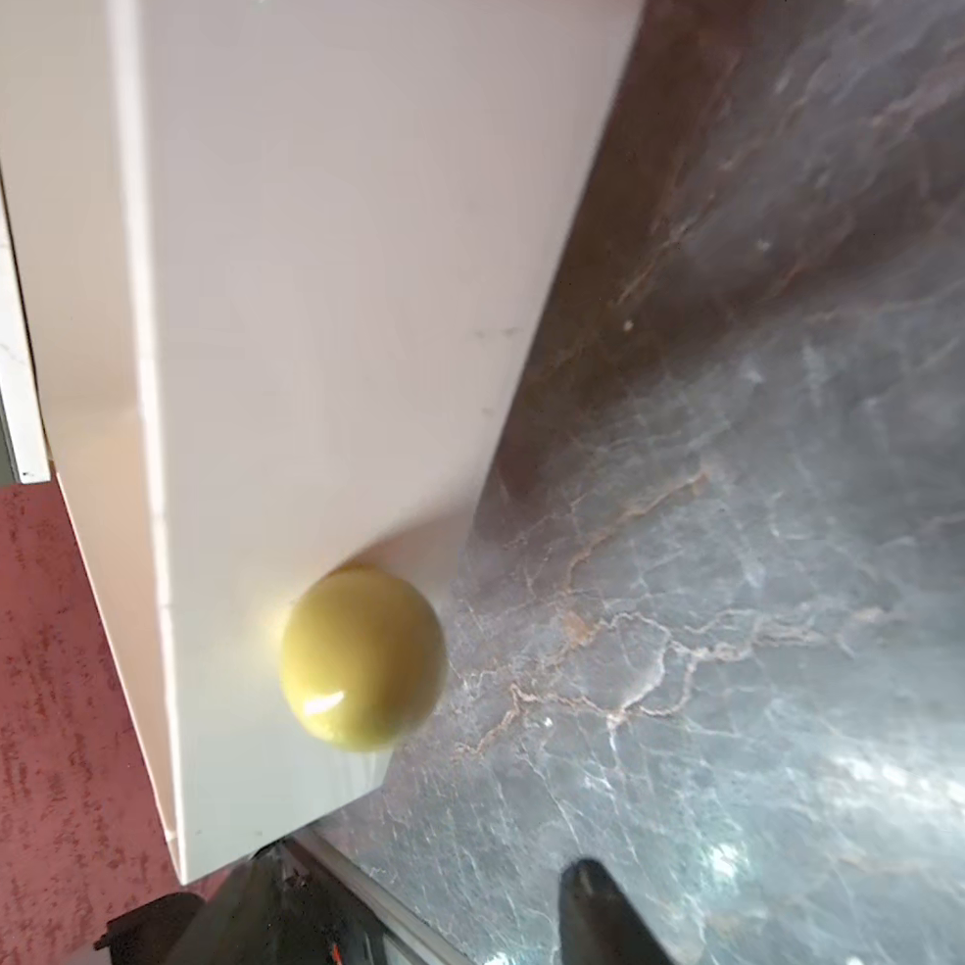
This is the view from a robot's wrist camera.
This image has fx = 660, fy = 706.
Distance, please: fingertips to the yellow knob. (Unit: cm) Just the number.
3.3
